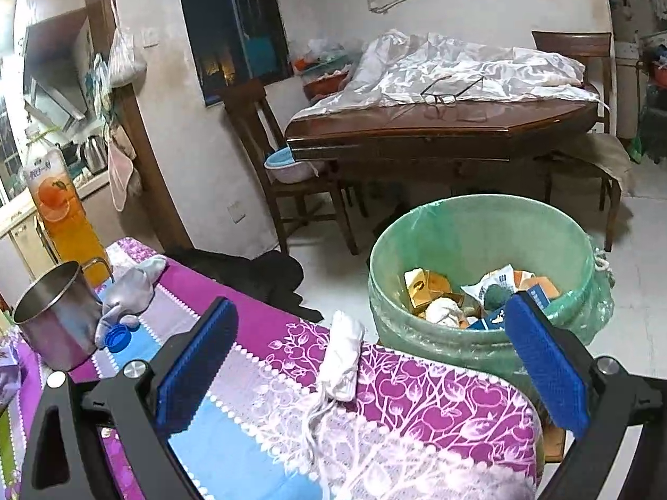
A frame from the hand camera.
Measured in 3D, the distance from the crumpled white tissue located at column 344, row 356 to the worktop located at column 242, row 438 is 11cm.
The scene depth at the worktop is 18cm.
Width-wise, the crumpled white tissue comes in at 3cm.
